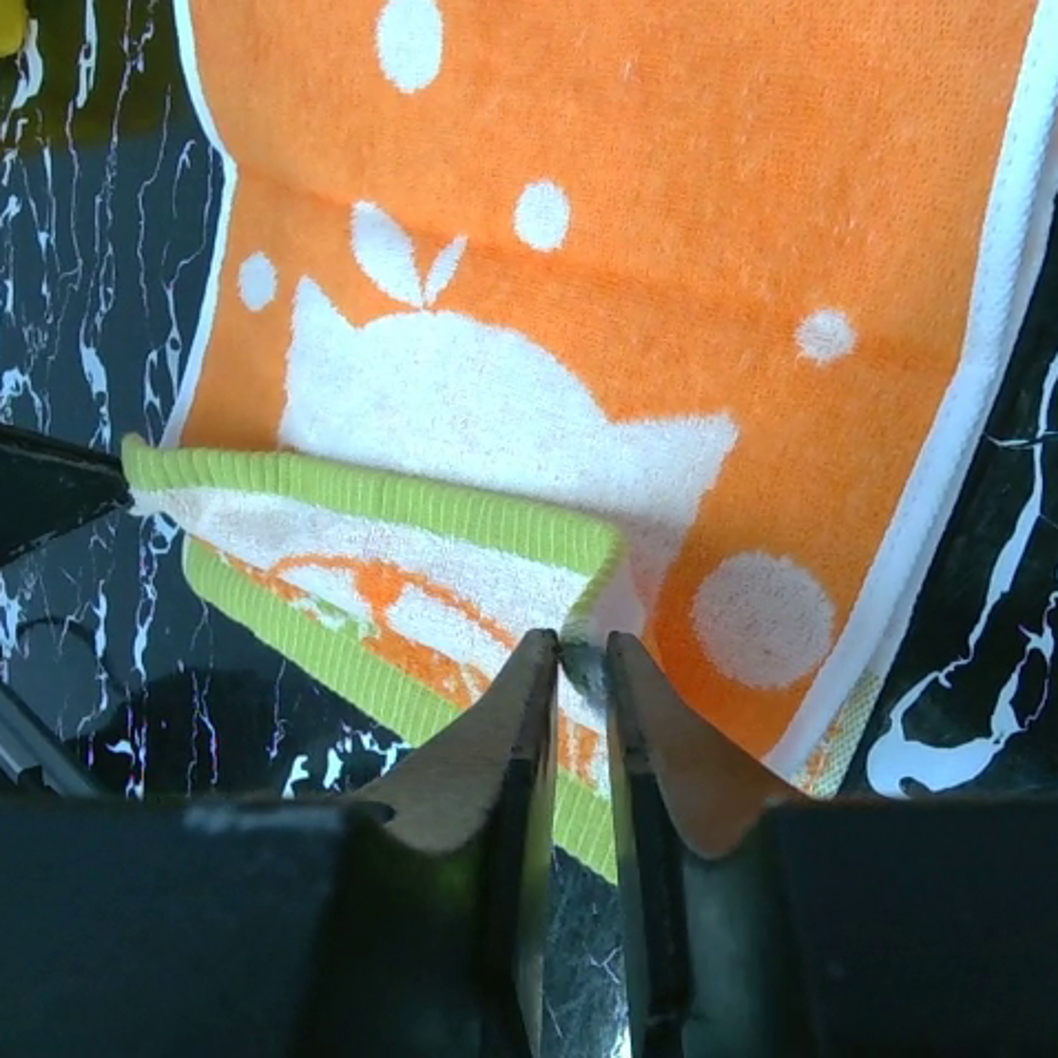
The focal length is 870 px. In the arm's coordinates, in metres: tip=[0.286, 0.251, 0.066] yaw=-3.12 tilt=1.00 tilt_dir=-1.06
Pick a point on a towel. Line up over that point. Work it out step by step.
Towel: pixel (667, 277)
Going straight down, the gripper lands at: (714, 624)
Gap right in the picture ≈ -0.008 m
Gap up in the picture ≈ 0.075 m
Picture right, in the arm's axes = (cos(yaw), sin(yaw)) = (cos(-3.12), sin(-3.12)) = (-1.000, -0.022)
Picture up, in the arm's axes = (-sin(yaw), cos(yaw)) = (0.022, -1.000)
Move = gap right × picture right + gap up × picture up = -0.008 × (-1.000, -0.022) + 0.075 × (0.022, -1.000) = (0.010, -0.075) m
Goal = tip + move = (0.286, 0.251) + (0.010, -0.075) = (0.296, 0.176) m
Distance to move = √(0.010² + (-0.075)²) = 0.076 m
Lined up already (within 0.02 m)? 0.076 ≥ 0.02, so no
